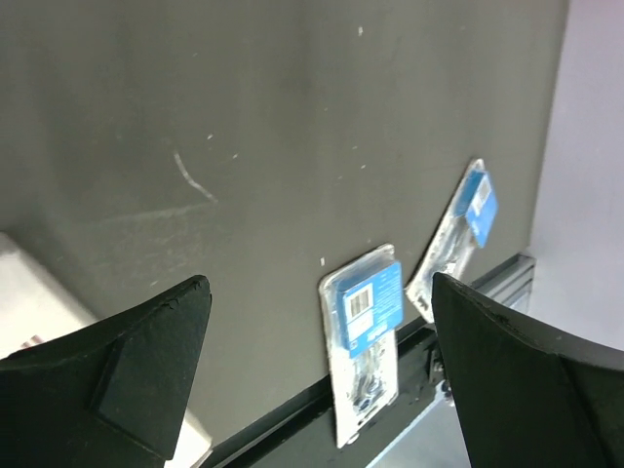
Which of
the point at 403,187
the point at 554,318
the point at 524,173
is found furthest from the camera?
the point at 554,318

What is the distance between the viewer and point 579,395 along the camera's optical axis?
63 millimetres

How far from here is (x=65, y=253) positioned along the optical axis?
188mm

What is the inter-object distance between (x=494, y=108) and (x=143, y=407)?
20.74 inches

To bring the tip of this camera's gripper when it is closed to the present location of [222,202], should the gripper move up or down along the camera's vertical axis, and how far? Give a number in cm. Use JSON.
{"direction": "up", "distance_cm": 4.0}

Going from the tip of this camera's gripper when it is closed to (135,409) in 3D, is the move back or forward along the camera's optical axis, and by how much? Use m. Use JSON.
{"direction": "back", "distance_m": 0.059}

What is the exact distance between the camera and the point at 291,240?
0.960 ft

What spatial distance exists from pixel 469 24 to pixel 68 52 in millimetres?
391

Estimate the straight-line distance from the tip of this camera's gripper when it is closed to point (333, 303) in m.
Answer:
0.189

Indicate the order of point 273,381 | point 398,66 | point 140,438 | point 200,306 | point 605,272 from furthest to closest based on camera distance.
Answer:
1. point 605,272
2. point 398,66
3. point 273,381
4. point 200,306
5. point 140,438

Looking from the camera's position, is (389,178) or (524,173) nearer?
(389,178)

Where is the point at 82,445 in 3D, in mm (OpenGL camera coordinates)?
(-45, -40, -72)

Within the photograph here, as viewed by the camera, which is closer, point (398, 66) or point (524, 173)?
point (398, 66)

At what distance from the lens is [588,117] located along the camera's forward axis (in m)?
0.643

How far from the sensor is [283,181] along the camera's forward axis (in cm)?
27.5

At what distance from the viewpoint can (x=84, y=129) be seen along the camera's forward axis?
18.2cm

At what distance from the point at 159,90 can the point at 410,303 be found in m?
0.352

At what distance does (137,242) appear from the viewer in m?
0.211

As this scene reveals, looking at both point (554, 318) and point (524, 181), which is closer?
point (524, 181)

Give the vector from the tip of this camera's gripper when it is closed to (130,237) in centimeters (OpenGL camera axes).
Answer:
(-10.3, 1.8, -5.9)

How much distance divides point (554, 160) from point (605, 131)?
3.41 inches

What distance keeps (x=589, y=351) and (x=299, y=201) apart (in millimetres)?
231

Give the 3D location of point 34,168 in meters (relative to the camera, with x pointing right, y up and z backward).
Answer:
(-0.129, 0.030, -0.172)

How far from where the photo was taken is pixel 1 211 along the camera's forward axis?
0.167 m

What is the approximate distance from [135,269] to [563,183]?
2.433 ft

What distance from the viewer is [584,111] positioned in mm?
645

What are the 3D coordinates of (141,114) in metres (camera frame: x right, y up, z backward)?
(-0.092, 0.063, -0.199)
